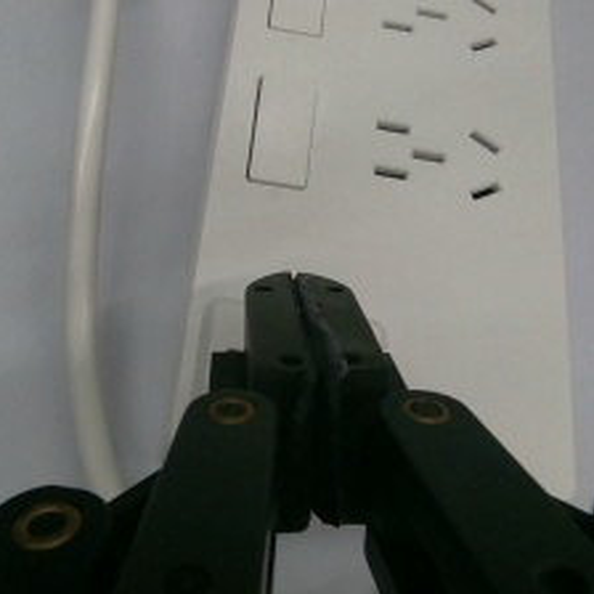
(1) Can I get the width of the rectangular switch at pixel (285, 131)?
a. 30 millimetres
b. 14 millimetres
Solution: b
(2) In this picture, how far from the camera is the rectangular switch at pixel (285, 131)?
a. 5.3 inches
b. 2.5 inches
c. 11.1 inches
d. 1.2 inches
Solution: a
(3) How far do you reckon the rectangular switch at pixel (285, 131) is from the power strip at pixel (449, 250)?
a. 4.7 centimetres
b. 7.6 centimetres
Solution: a
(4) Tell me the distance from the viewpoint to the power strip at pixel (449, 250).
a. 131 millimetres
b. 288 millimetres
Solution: a
